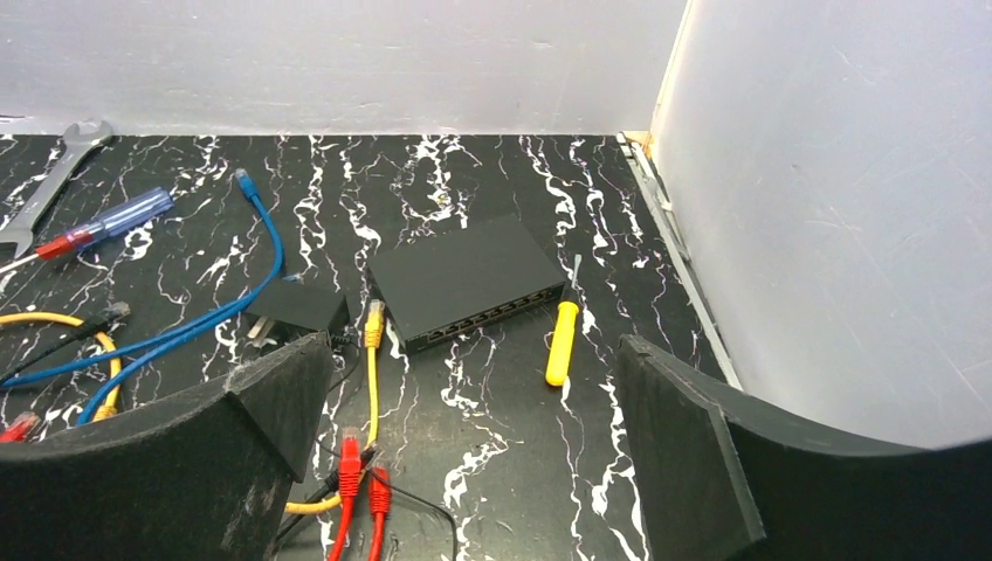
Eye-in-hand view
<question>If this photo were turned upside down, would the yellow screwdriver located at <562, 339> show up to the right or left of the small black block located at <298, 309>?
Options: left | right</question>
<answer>left</answer>
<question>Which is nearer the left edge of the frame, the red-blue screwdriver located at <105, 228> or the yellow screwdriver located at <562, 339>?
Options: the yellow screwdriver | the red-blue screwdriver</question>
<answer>the red-blue screwdriver</answer>
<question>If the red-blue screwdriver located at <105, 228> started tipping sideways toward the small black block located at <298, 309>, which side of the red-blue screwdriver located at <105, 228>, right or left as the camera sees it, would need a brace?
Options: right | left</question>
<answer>right</answer>
